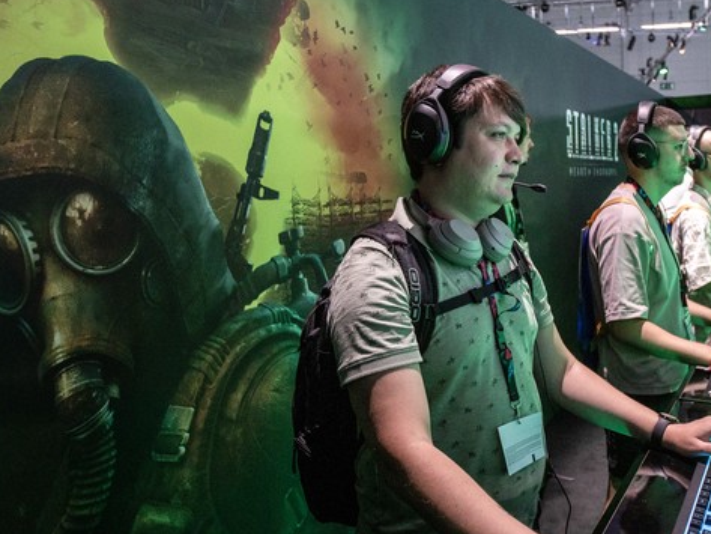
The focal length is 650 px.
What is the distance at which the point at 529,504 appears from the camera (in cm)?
129

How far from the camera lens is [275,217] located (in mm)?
2033

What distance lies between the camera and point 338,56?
2.21 metres

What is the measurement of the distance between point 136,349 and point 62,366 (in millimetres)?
201

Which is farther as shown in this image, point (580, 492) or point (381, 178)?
point (580, 492)

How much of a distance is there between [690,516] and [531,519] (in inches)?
12.4

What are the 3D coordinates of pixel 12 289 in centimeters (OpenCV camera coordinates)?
(-69, 4, 146)

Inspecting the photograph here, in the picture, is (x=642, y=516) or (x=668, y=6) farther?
(x=668, y=6)

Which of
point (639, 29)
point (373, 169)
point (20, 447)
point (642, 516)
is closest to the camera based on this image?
point (642, 516)

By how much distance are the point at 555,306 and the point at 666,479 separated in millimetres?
3069

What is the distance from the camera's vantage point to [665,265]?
2.21m

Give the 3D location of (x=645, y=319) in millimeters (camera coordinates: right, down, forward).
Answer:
(938, 173, 2005)

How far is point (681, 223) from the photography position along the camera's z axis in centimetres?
303

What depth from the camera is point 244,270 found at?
1.95 meters

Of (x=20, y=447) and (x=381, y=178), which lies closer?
(x=20, y=447)

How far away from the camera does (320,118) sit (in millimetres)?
2169

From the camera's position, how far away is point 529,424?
127cm

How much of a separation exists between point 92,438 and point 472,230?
3.23 ft

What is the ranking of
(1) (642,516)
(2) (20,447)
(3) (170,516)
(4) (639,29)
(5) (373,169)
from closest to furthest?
(1) (642,516)
(2) (20,447)
(3) (170,516)
(5) (373,169)
(4) (639,29)

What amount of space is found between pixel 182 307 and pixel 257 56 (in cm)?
75

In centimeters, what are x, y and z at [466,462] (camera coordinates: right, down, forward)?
(21, 35, 120)

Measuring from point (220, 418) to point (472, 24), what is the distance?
7.08 feet

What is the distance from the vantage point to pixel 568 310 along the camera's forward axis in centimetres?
449
